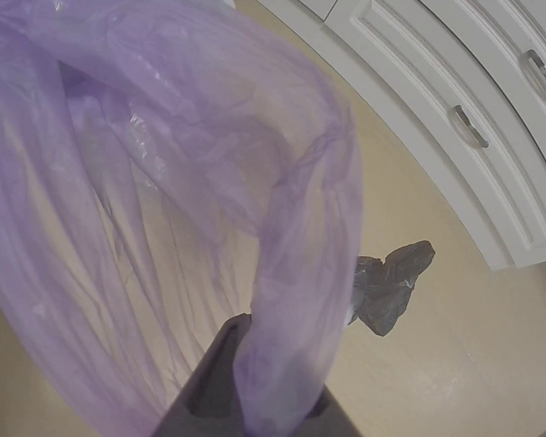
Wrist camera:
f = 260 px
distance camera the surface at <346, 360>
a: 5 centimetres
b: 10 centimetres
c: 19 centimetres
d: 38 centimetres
d
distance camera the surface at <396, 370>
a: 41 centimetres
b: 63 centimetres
a
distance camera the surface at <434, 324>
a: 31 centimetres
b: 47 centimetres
b
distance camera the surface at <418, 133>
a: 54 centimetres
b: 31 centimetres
a
